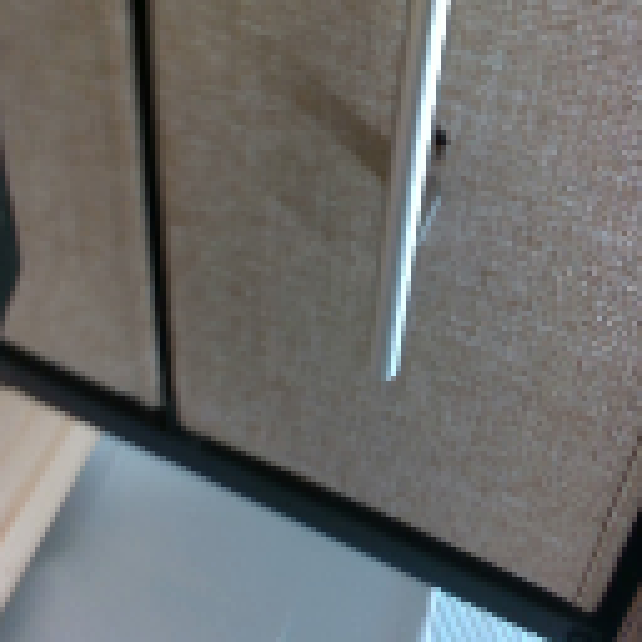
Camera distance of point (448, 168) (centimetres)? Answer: 20.2 centimetres
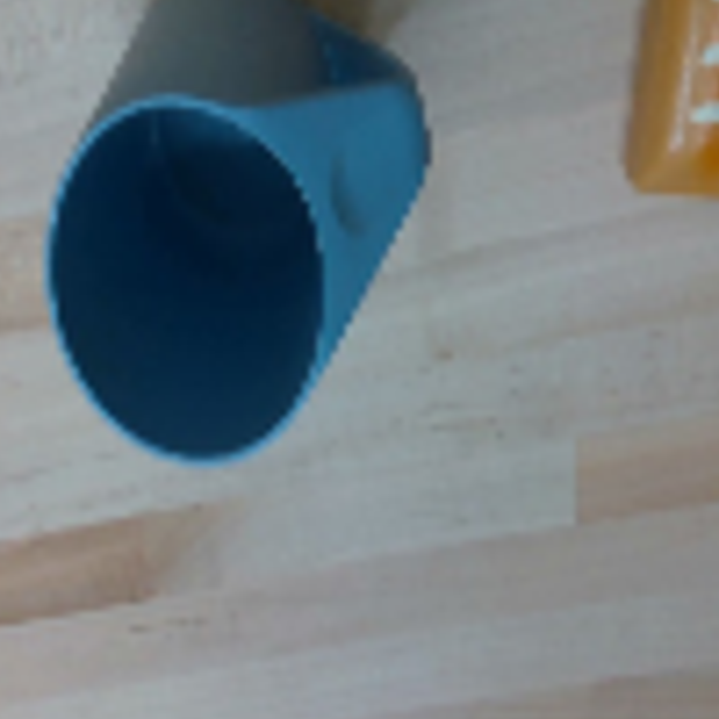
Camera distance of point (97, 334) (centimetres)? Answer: 26.3 centimetres
